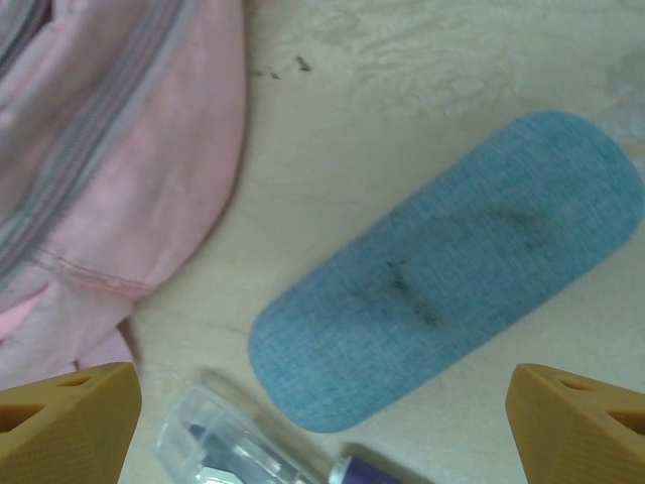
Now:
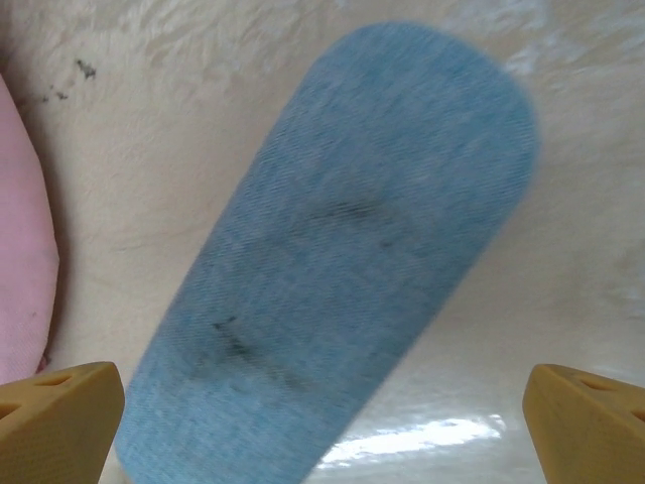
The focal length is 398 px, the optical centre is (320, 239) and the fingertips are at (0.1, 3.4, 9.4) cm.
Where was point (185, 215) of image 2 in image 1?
[345, 191]
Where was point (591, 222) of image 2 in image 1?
out of view
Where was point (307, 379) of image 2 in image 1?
[441, 320]
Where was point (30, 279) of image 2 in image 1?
[211, 199]
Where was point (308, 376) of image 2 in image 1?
[442, 318]
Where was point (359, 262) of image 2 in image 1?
[506, 251]
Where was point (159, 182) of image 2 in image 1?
[332, 161]
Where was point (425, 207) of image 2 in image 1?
[562, 230]
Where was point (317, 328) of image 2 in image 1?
[461, 286]
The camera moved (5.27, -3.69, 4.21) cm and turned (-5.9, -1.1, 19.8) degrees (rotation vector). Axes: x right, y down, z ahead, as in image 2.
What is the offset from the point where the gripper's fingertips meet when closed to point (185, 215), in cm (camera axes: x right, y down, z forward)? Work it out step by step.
Same point in image 1: (345, 191)
Lens distortion: small
Without the rotation = (345, 191) rotated by (5.9, 1.1, -19.8) degrees = (328, 142)
Parallax in x = 328 − 185 = 143 px
Pixels from centre = 328 − 320 = 8 px
Depth = (focal length × move right − pixels from centre × move ahead) / parallax = (398 × 5.27 − 8 × 4.21) / 143 = (2097.46 − 33.68) / 143 = 2063.78 / 143 = 14.4 cm
Right of the camera = (x − centre x) × depth / focal length = (185 − 320) × 14.4 / 398 = -4.9 cm
Down from the camera = (y − centre y) × depth / focal length = (215 − 239) × 14.4 / 398 = -0.9 cm
Offset = (right, down, depth) − fingertips = (-4.9, -0.9, 14.4) − (0.1, 3.4, 9.4) = (-5.0, -4.3, 5.0) cm
Between the fingers? no
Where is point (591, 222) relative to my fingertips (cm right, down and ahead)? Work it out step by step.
Same point in image 1: out of view, so can't triangulate
Depth by eye ≈ 10.5 cm
Right of the camera = (x − centre x) × depth / focal length = (591 − 320) × 10.5 / 398 = 7.1 cm
Down from the camera = (y − centre y) × depth / focal length = (222 − 239) × 10.5 / 398 = -0.4 cm
Offset = (right, down, depth) − fingertips = (7.1, -0.4, 10.5) − (0.1, 3.4, 9.4) = (7.0, -3.8, 1.1) cm
Between the fingers? no
